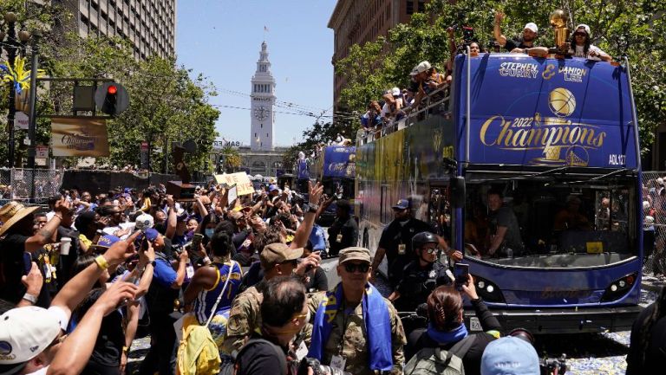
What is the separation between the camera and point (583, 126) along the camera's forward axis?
852cm

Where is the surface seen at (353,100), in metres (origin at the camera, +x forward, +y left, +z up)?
(48.56, -1.46, 6.22)

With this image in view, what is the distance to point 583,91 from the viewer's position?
338 inches

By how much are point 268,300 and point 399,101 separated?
11451mm

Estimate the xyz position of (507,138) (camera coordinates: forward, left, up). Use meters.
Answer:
(8.38, -2.16, 0.61)

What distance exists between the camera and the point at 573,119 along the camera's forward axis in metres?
8.55

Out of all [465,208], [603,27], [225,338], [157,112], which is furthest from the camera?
[157,112]

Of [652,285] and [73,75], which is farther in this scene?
[73,75]

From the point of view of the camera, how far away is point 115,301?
10.9ft

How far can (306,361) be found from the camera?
340 centimetres

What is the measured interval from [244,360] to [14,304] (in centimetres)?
334

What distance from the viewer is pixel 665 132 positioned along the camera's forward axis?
33.3m

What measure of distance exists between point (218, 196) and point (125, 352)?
1544 cm

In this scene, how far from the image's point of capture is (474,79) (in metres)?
8.45

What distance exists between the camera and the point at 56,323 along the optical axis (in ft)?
9.66

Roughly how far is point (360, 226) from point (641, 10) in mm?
9508

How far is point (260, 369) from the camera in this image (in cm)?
321

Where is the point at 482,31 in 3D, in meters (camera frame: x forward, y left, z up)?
(24.50, -5.42, 5.65)

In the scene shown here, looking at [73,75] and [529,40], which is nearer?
[529,40]

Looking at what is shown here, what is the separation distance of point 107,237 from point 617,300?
603 cm

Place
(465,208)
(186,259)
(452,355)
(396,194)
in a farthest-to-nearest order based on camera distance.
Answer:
(396,194) → (465,208) → (186,259) → (452,355)

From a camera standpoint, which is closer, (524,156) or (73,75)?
(524,156)

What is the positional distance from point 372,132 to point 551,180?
27.7ft
